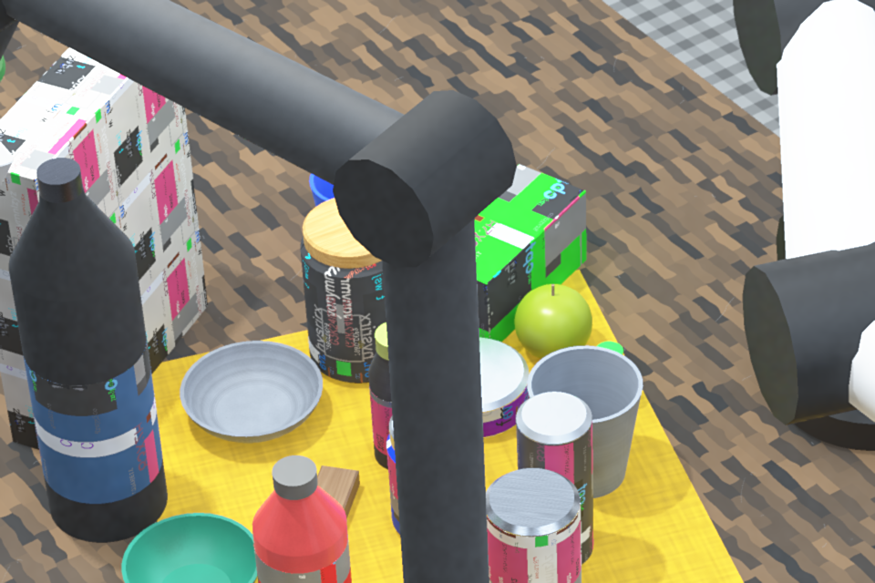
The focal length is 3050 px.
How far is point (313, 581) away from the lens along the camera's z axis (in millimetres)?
2070

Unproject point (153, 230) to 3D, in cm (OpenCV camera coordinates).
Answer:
(-21.5, -4.6, 230.8)

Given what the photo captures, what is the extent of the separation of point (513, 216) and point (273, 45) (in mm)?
408

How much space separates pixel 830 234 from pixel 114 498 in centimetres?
56.1

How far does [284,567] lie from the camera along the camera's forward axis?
6.763ft

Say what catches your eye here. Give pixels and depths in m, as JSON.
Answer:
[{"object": "bottle", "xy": [87, 363], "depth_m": 2.118}]

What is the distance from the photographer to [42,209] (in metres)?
2.073

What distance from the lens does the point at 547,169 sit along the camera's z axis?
2.548 metres

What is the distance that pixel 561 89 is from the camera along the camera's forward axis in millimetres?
2633

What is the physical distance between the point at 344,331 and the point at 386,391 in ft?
0.336

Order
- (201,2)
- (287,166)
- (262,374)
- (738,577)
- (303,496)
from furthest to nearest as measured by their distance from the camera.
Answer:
(201,2) > (287,166) > (262,374) > (738,577) > (303,496)

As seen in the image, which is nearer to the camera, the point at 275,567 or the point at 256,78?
the point at 256,78

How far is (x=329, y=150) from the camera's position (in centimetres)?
151.9

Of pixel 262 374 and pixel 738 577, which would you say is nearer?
pixel 738 577

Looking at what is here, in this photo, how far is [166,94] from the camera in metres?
1.619

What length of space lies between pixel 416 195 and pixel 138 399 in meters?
0.742

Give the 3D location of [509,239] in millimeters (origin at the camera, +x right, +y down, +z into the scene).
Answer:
(56, -41, 2365)

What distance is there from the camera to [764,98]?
11.995 ft
